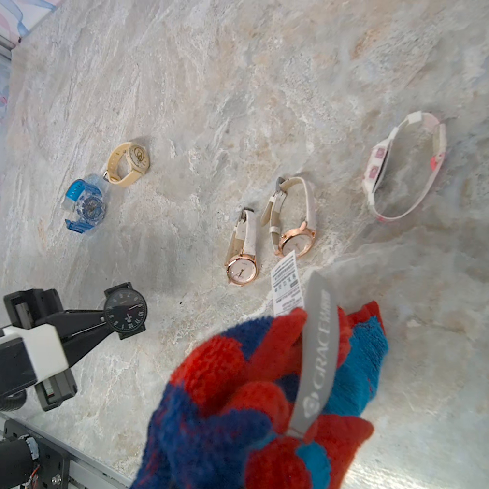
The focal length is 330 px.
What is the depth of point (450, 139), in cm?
23.1
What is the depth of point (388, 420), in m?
0.243
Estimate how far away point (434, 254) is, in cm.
23.3
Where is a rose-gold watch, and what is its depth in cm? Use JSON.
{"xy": [242, 251], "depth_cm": 31.6}
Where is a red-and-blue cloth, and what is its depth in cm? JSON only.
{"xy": [220, 444], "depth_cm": 7.3}
